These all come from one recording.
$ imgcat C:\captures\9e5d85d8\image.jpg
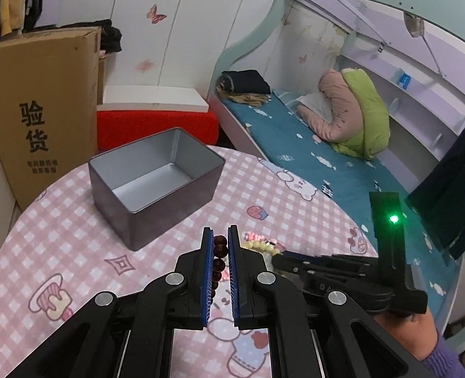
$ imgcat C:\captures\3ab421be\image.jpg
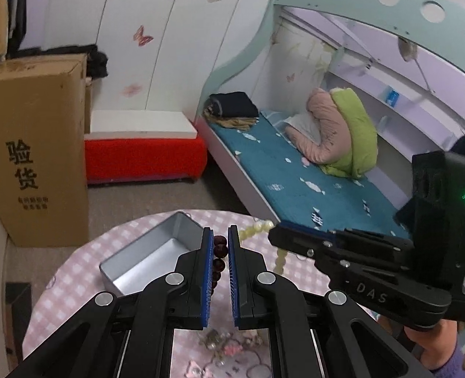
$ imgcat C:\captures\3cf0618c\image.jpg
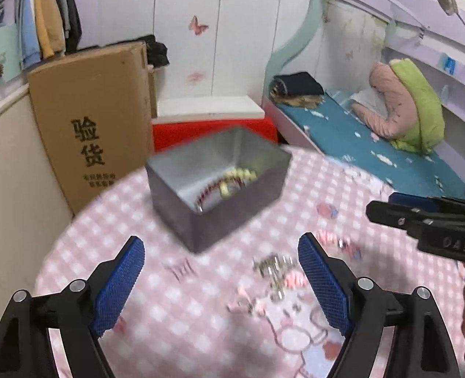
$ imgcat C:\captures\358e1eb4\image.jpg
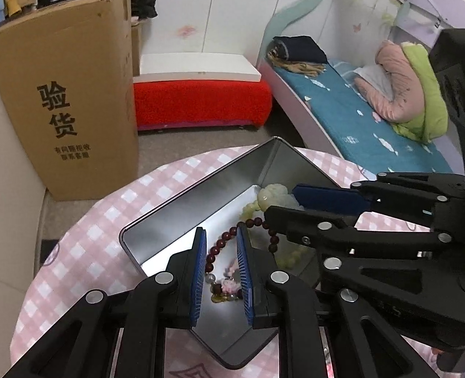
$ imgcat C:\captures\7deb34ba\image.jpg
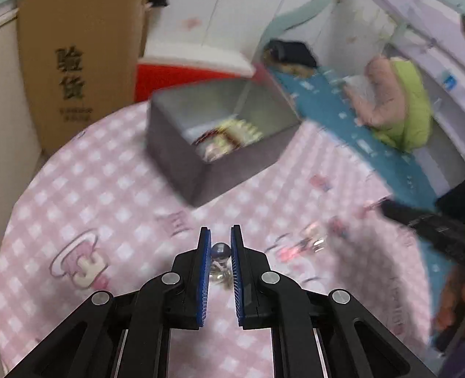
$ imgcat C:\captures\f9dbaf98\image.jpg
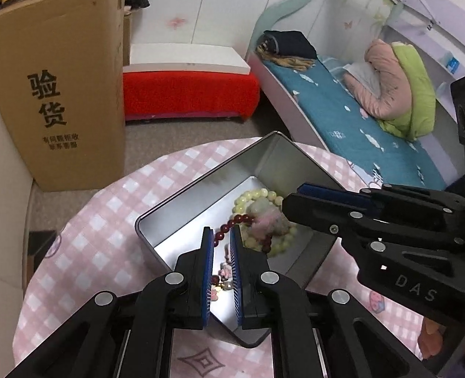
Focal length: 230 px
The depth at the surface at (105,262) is 15.5 centimeters.
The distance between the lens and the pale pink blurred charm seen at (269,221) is 20.1 centimeters.
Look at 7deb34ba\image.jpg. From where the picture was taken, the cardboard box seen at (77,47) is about 50.2 centimeters away.
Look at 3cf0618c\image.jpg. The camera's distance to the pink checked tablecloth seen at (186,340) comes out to 15.7 centimeters.
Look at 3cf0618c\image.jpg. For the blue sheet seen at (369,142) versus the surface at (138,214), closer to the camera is the surface at (138,214).
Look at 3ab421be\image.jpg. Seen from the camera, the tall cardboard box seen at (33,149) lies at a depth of 53.6 centimeters.
